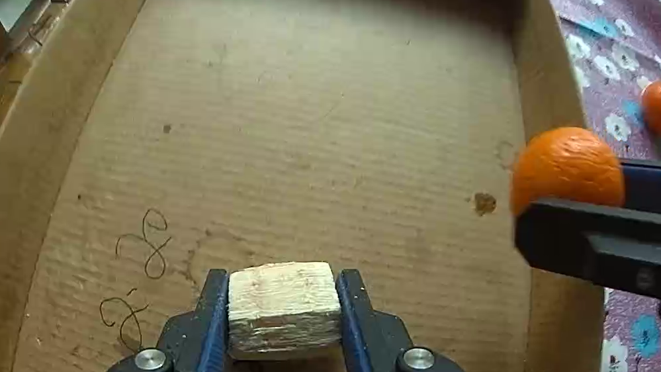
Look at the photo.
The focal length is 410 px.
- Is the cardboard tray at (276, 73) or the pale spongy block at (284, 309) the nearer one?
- the pale spongy block
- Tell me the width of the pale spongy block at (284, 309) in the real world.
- around 1.2 in
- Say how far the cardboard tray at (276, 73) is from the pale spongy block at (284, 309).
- around 4.0 in
